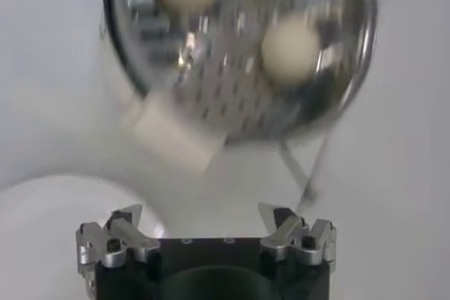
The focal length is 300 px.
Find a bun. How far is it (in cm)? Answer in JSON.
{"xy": [290, 48], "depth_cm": 33.2}
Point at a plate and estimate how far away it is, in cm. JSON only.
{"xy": [6, 233], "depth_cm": 38.1}
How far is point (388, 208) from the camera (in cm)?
63.9
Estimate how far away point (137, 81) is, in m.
0.29
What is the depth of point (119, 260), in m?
0.14
